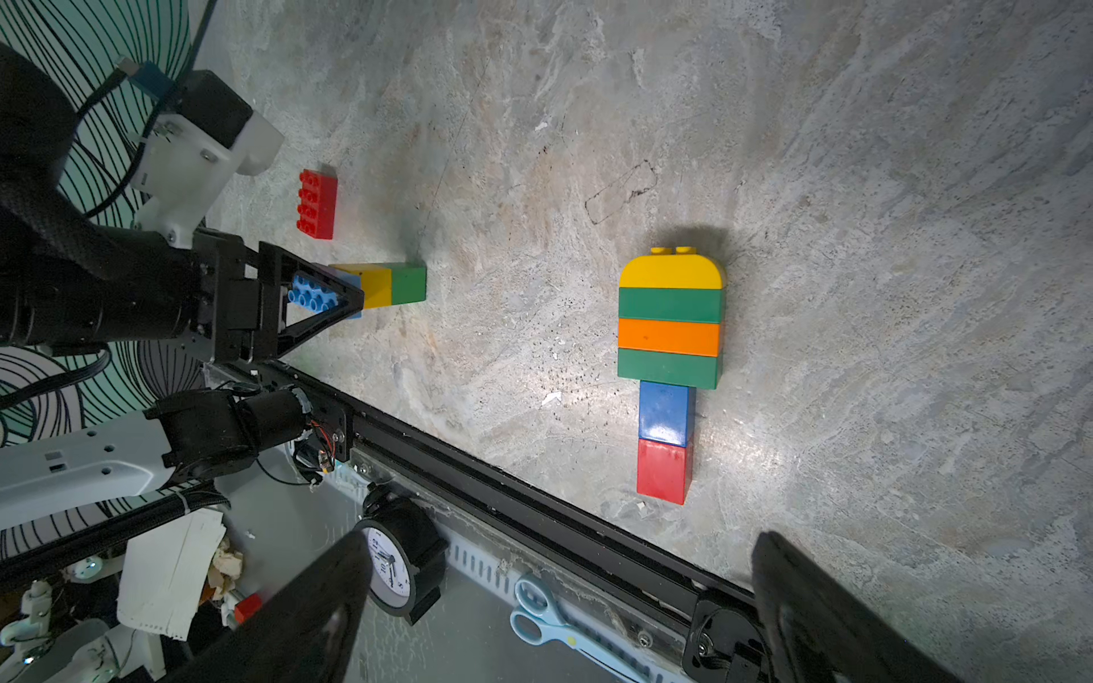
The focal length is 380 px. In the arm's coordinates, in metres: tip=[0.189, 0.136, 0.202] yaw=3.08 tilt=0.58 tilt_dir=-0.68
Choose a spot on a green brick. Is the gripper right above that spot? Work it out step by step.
Green brick: pixel (669, 368)
Where the gripper would land: (684, 388)
Gap right in the image ≈ -0.009 m
Gap up in the image ≈ 0.011 m
Image right, in the arm's axes = (cos(yaw), sin(yaw)) = (cos(3.08), sin(3.08)) = (-0.998, 0.062)
Image up, in the arm's axes = (-sin(yaw), cos(yaw)) = (-0.062, -0.998)
Move = gap right × image right + gap up × image up = -0.009 × (-0.998, 0.062) + 0.011 × (-0.062, -0.998) = (0.008, -0.012) m
Target = tip + move = (0.189, 0.136) + (0.008, -0.012) = (0.197, 0.124) m
Distance to move = √(0.008² + (-0.012)²) = 0.014 m
Lined up (within 0.02 m)? 0.014 < 0.02, so yes
